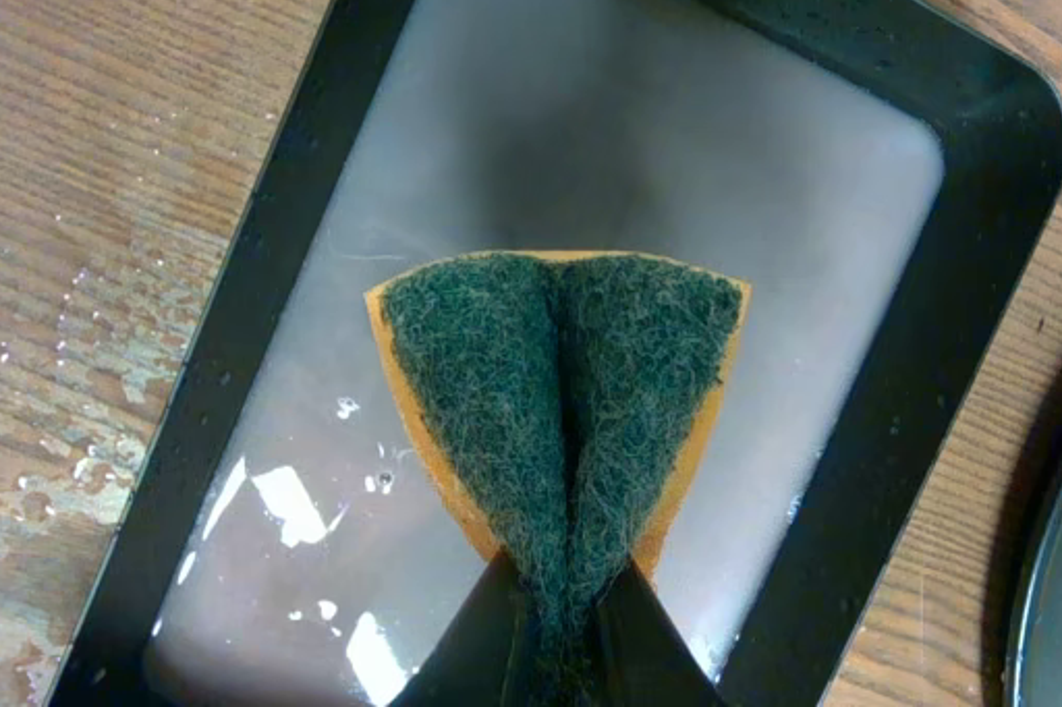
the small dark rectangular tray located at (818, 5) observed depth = 185 millimeters.
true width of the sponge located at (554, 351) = 45 millimeters.
